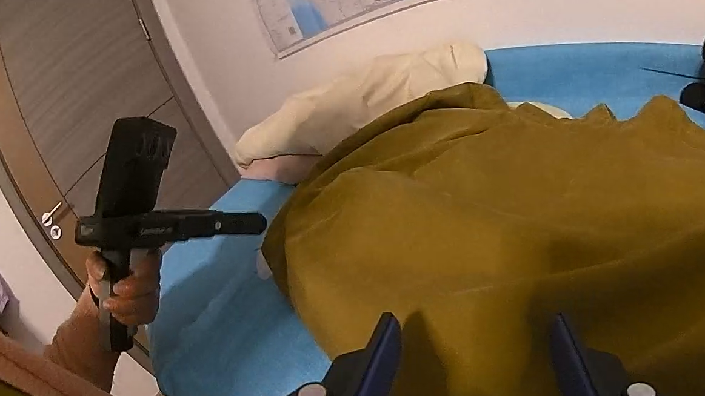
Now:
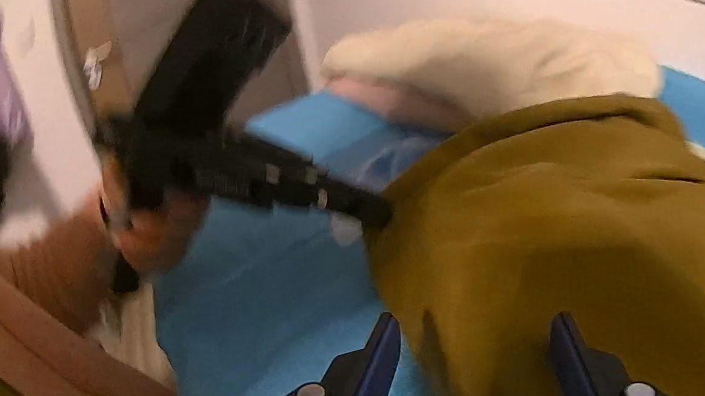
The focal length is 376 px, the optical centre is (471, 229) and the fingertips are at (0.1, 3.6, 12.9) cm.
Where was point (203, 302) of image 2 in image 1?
[182, 343]
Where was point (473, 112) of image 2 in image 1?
[325, 152]
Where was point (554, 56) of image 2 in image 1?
[378, 85]
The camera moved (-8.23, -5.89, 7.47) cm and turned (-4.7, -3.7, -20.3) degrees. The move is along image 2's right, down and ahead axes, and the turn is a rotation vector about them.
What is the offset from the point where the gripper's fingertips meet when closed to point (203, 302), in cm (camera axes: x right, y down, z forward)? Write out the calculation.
In image 1: (182, 343)
Lens distortion: too large to triangulate
Depth by eye ≈ 20.3 cm
Right of the camera ≈ -18.1 cm
Down from the camera ≈ 4.9 cm
Offset = (right, down, depth) - fingertips = (-18.1, 4.9, 20.3) - (0.1, 3.6, 12.9) = (-18.2, 1.3, 7.4) cm
Would closing now pinch that exact spot? no
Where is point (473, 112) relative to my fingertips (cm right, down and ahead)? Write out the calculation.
In image 1: (325, 152)
Lens distortion: too large to triangulate
Depth by eye ≈ 31.1 cm
Right of the camera ≈ 0.2 cm
Down from the camera ≈ -10.1 cm
Offset = (right, down, depth) - fingertips = (0.2, -10.1, 31.1) - (0.1, 3.6, 12.9) = (0.1, -13.7, 18.2) cm
Would closing now pinch that exact spot? no
